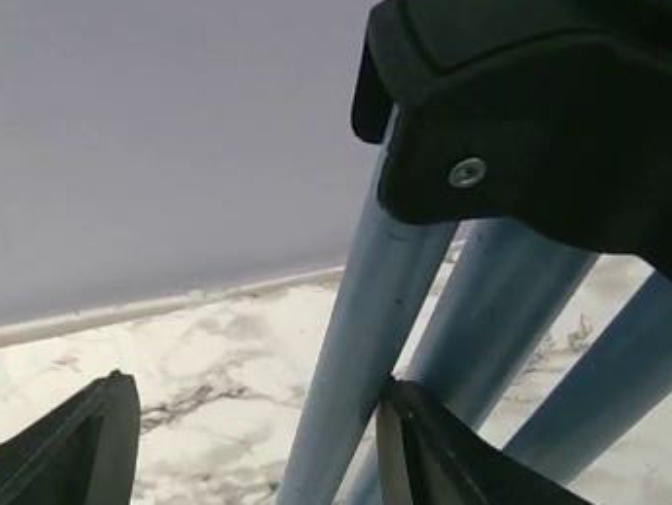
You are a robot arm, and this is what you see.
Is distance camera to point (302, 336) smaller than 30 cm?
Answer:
no
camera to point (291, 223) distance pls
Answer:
roughly 51 cm
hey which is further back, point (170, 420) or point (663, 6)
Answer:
point (170, 420)
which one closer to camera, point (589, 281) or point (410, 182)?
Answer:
point (410, 182)
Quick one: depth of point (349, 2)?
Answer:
roughly 42 cm
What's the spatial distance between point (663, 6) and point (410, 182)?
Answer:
roughly 4 cm
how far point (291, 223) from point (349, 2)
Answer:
roughly 15 cm
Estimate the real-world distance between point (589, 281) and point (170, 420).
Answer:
roughly 31 cm
